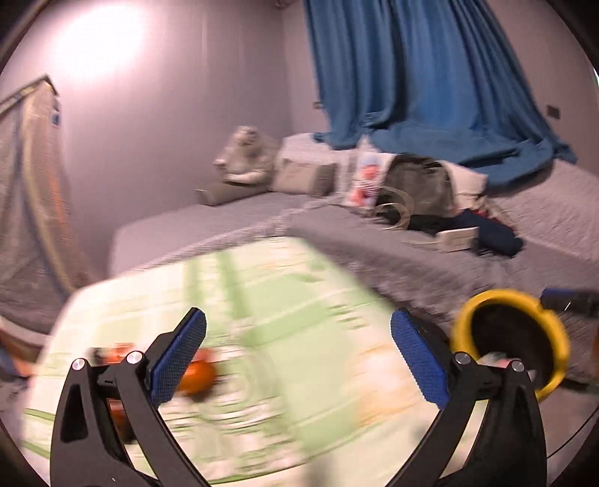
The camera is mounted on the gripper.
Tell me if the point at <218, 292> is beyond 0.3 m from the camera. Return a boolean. True
